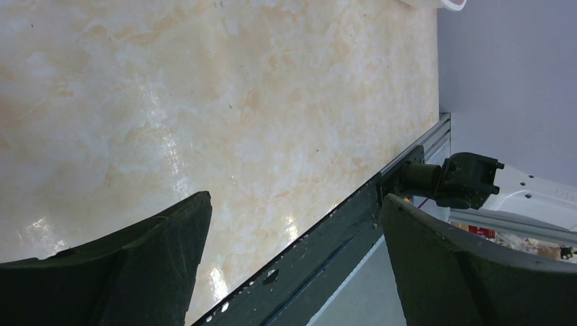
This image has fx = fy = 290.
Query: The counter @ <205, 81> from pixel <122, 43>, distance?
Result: 2.6 in
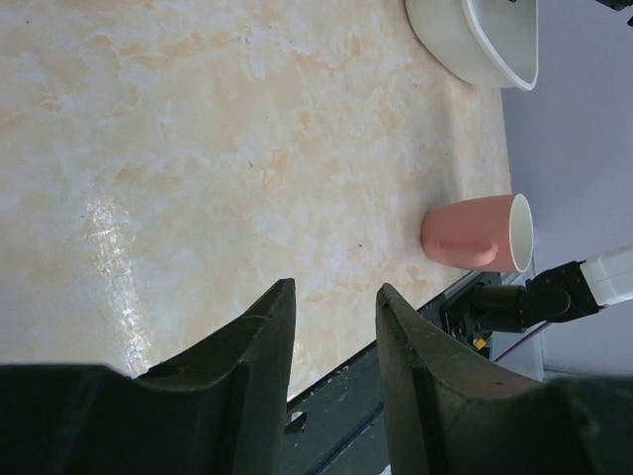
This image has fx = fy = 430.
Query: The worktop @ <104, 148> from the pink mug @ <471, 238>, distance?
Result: 13.3 in
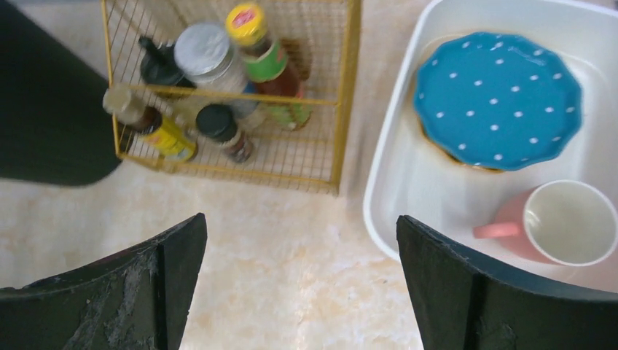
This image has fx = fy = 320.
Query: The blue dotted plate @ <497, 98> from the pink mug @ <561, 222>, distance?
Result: 6.6 in
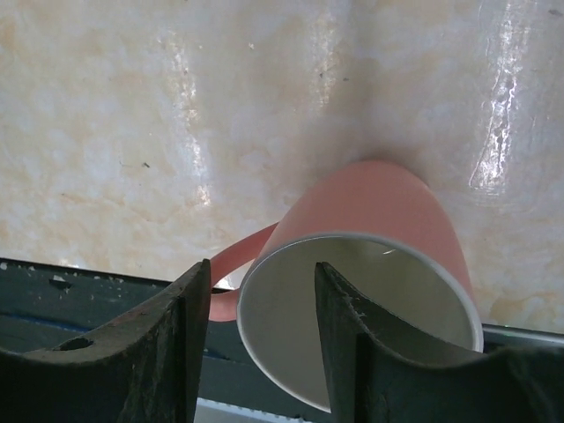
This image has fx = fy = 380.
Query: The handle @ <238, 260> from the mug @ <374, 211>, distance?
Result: 3.0 in
